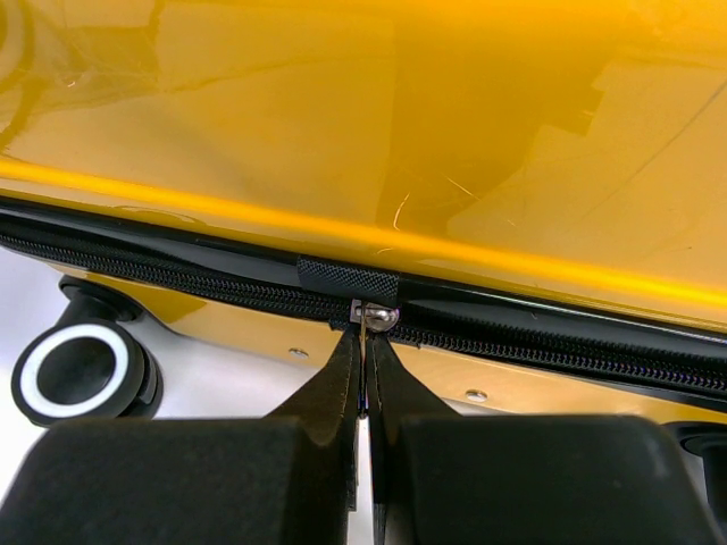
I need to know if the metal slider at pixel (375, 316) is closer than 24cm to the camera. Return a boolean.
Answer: True
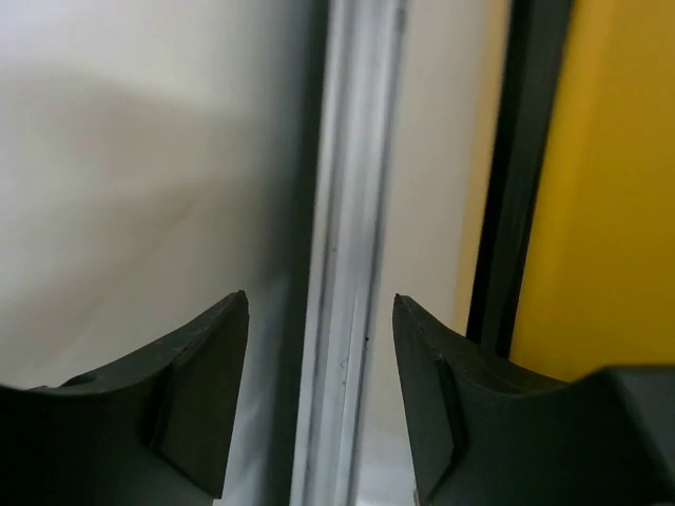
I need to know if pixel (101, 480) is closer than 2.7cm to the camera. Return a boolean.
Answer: False
